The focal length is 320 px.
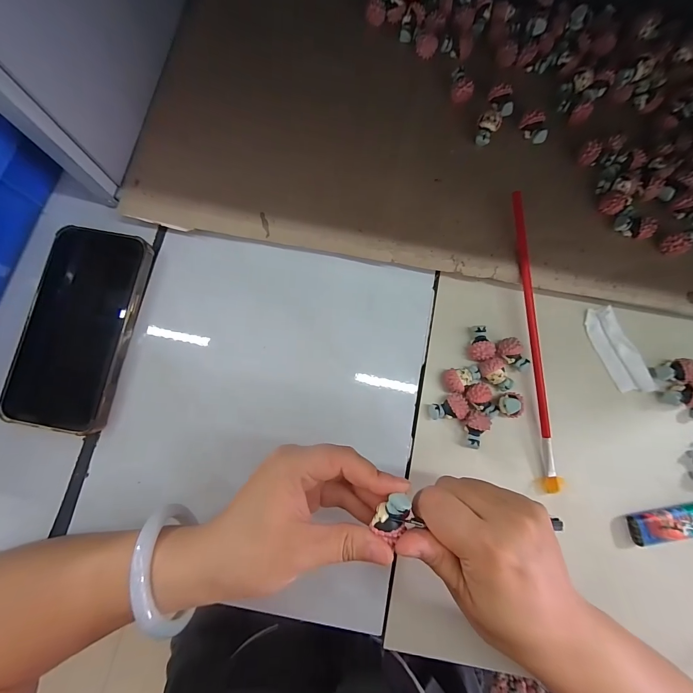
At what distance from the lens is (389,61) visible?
0.30 m

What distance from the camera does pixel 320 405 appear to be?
28.2cm

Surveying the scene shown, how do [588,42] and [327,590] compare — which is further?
[588,42]

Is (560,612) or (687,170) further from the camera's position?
(687,170)

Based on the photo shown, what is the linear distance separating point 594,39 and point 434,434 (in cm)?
39.6

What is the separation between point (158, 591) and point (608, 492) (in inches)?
12.83

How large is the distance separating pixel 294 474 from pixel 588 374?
10.60 inches

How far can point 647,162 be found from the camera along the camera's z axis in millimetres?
279

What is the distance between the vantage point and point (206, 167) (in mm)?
274

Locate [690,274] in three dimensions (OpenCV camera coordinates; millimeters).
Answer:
(300, -63, 280)

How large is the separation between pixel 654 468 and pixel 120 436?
43.7cm

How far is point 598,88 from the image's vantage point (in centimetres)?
30.2

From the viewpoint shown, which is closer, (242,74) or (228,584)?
(228,584)

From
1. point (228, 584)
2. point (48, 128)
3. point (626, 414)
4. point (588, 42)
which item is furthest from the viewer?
point (588, 42)

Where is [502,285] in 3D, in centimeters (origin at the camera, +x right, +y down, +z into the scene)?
(13.7, -5.3, 28.1)

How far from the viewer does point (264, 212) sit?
27.6 cm

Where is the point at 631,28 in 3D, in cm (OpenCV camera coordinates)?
(26.5, -29.6, 29.8)

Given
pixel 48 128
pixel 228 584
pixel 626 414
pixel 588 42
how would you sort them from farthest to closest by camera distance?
pixel 588 42 → pixel 626 414 → pixel 48 128 → pixel 228 584

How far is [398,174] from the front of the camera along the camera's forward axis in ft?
0.94

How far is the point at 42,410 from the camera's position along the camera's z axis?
12.01 inches

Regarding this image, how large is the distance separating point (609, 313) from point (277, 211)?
30.0cm

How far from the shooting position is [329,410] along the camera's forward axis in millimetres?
282

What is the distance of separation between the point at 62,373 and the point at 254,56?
35.5 cm
